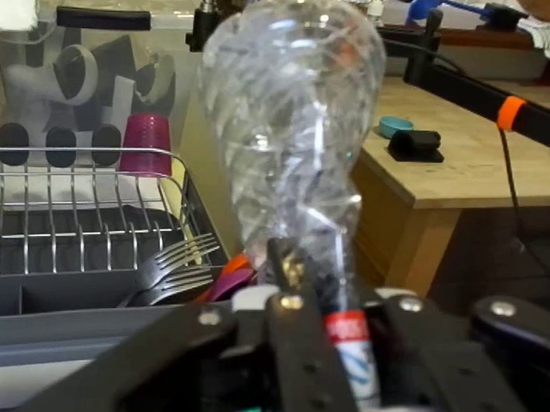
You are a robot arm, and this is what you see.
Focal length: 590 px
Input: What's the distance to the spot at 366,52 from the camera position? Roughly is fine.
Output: The camera is 170 mm from the spot at 366,52.
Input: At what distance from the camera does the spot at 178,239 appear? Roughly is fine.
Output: Maybe 771 mm.
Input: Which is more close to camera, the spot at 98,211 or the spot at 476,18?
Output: It looks like the spot at 98,211 is nearer.
